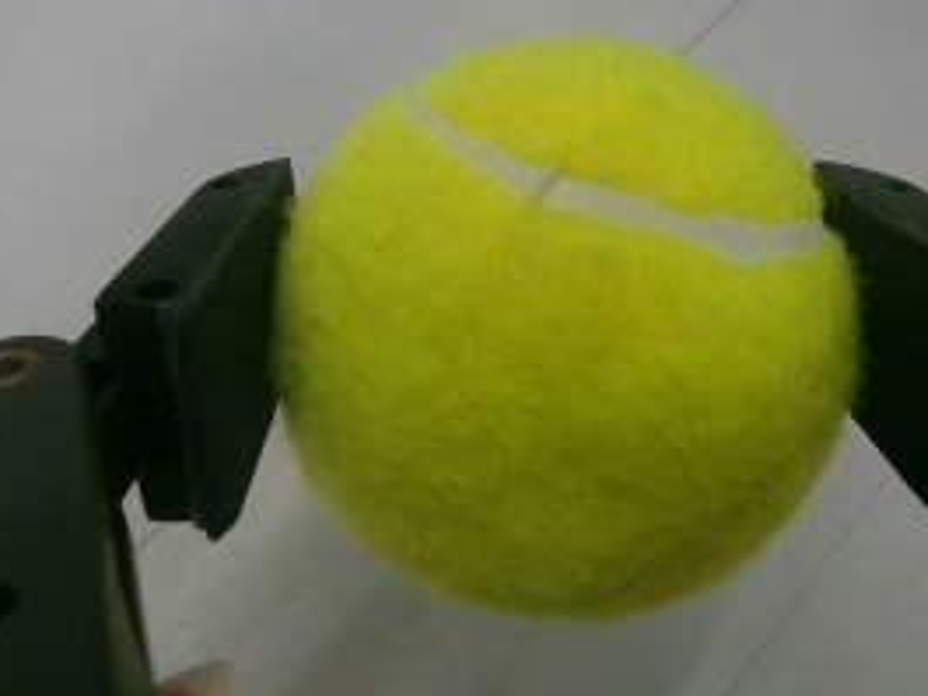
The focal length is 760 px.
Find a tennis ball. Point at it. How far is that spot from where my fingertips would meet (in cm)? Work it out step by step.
Where the fingertips would meet: at (533, 246), depth ~ 10.8 cm
Tennis ball: at (565, 351), depth ~ 5.6 cm
Ahead = object depth - fingertip depth = 5.6 - 10.8 = -5.2 cm
Right of the fingertips ~ 0.0 cm
Down from the fingertips ~ 1.0 cm
Total distance = sqrt(ahead**2 + right**2 + down**2) = sqrt((-5.2)**2 + 0.0**2 + 1.0**2) = 5.3 cm
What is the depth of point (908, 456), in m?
0.085
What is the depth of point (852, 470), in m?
0.145
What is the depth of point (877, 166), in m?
0.174
